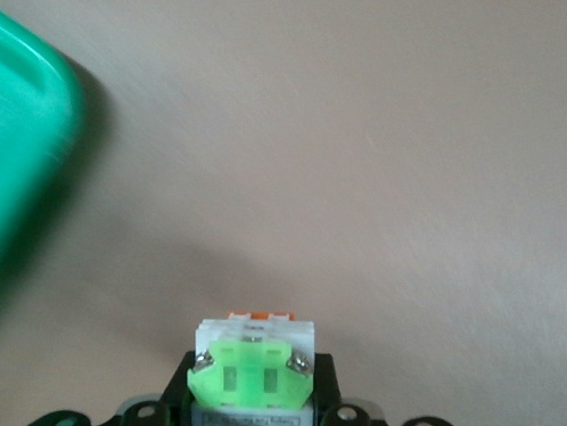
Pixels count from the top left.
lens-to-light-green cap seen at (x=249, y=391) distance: 123 mm
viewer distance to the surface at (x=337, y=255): 219 mm
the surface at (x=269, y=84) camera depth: 219 mm
